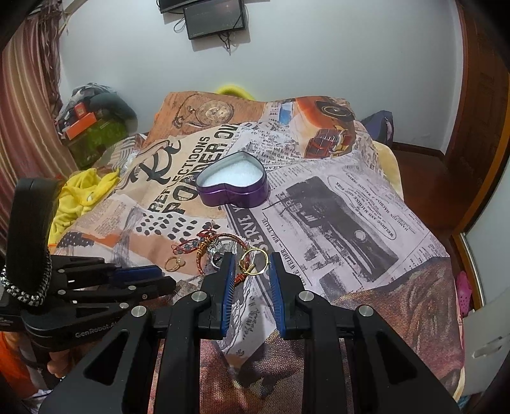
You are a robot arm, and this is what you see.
So how far away from us is the yellow garment at pixel 83,190 in this picture, in inches? Just the number.
19.9
need width of the purple heart-shaped box at pixel 236,180
I need it in inches. Just the number.
3.8
From this vantage point, how far off is the purple heart-shaped box at pixel 236,180, in inches? Just the number.
10.8
Work out how far the yellow garment at pixel 83,190 is from the purple heart-shaped box at pixel 236,180. I need it in inches. Just the number.
23.8
